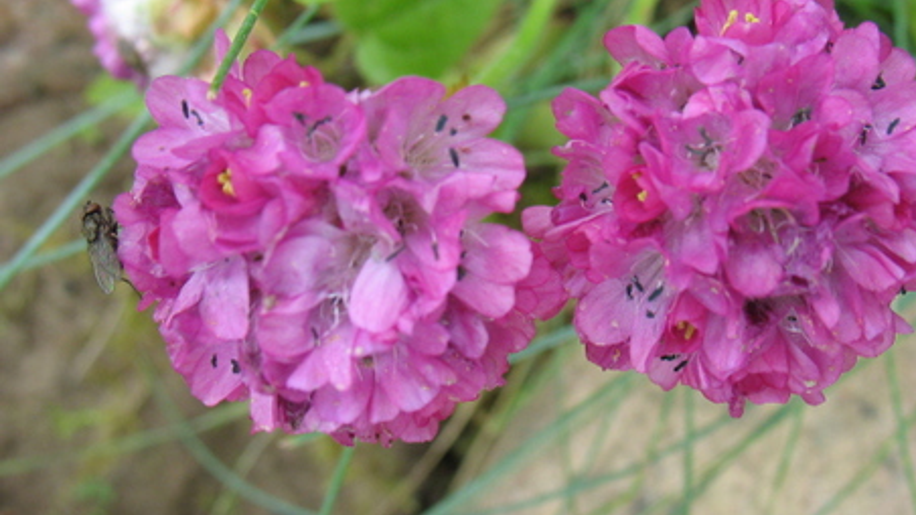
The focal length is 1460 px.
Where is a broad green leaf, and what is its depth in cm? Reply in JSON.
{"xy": [424, 15], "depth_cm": 12.8}
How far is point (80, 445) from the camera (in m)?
0.149
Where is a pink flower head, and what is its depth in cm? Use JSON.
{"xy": [331, 246], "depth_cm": 8.0}
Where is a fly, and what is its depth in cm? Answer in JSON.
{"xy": [102, 244], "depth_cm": 8.8}
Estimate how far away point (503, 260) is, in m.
0.081
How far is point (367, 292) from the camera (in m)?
0.079
